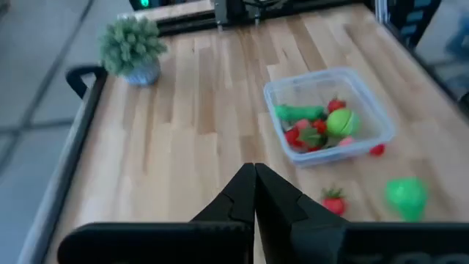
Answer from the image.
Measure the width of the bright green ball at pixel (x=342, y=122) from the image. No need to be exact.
about 5 cm
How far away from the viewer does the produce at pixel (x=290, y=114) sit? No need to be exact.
about 43 cm
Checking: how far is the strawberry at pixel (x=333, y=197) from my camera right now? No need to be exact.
about 35 cm
